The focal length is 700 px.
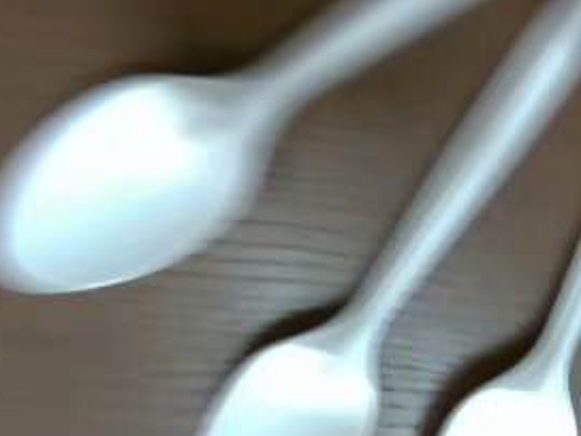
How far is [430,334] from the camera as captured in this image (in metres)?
0.175

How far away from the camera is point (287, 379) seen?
0.568ft

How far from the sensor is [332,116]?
162mm

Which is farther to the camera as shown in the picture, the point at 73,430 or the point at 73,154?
the point at 73,430

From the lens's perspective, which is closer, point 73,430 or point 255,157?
point 255,157

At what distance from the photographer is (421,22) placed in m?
0.155

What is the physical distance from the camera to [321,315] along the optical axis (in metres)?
0.176

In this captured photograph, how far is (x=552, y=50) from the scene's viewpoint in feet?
0.502

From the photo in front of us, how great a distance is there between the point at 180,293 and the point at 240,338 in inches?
0.73

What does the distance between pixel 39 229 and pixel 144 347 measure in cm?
3.8

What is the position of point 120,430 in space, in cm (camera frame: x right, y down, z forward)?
(-4.4, 5.6, 19.0)

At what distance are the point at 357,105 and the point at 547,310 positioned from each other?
71 mm

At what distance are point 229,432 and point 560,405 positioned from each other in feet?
0.282

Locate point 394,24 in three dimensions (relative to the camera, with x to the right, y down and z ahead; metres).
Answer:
(0.023, -0.043, 0.155)

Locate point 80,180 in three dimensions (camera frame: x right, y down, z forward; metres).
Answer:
(-0.045, -0.008, 0.164)

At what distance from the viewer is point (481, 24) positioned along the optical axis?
0.154m

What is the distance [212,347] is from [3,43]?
0.083 m

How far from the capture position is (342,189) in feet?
0.547

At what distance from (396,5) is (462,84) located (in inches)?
0.90

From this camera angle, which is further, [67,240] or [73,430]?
[73,430]

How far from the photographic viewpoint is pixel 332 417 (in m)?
0.174
